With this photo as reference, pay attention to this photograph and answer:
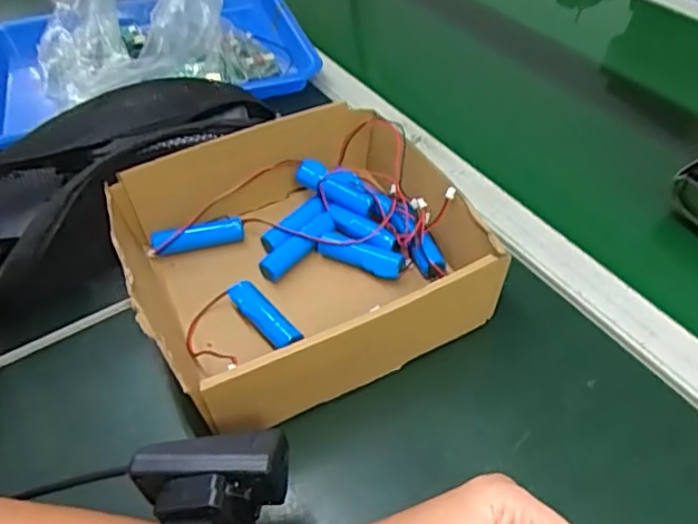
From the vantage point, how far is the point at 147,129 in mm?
497

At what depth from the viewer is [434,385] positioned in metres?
0.392

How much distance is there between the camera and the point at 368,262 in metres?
0.455

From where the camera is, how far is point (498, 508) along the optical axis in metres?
0.248

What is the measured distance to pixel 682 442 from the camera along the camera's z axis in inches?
13.59

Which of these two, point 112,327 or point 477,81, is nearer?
point 112,327

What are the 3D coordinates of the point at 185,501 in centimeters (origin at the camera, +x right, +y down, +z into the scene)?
(-7.1, 10.5, 27.8)

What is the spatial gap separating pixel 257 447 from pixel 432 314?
0.130 metres

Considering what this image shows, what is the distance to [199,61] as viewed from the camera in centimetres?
63.3

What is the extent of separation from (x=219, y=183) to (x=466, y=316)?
0.217m

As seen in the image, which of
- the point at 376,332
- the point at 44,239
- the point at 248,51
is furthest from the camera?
the point at 248,51

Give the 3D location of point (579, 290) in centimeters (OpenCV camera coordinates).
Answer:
(16.7, 2.1, 43.9)

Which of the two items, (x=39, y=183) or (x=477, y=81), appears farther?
(x=477, y=81)

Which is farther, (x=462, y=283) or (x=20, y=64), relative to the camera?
(x=20, y=64)

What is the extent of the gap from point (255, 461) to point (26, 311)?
0.895 feet

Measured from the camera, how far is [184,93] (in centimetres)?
57.3

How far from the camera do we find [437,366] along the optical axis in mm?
404

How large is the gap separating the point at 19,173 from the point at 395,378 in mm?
330

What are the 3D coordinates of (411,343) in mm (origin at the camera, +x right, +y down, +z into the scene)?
(40, 51, 384)

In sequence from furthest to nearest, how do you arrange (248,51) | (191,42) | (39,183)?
(248,51)
(191,42)
(39,183)

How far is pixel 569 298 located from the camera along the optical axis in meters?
0.423

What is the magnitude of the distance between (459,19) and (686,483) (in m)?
0.968

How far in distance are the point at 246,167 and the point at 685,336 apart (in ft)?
1.114
